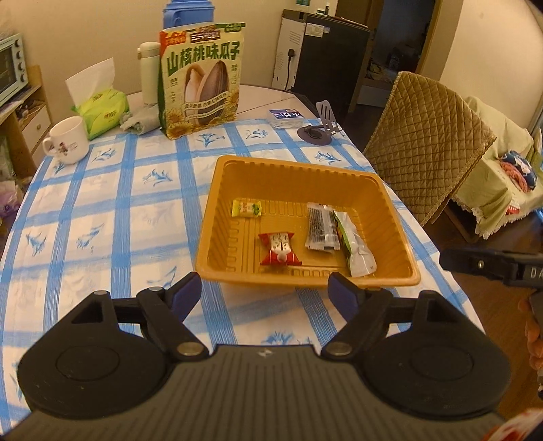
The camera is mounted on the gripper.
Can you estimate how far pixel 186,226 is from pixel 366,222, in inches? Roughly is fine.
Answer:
In the real scene, pixel 366,222 and pixel 186,226 are separated by 11 in, point to point.
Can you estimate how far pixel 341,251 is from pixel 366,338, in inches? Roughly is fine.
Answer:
In the real scene, pixel 366,338 and pixel 341,251 are separated by 12 in, point to point.
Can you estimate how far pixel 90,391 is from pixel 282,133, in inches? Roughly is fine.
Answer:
In the real scene, pixel 282,133 and pixel 90,391 are separated by 24 in, point to point.
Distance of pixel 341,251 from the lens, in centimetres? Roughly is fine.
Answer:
In this image, the depth of pixel 341,251 is roughly 37 cm.
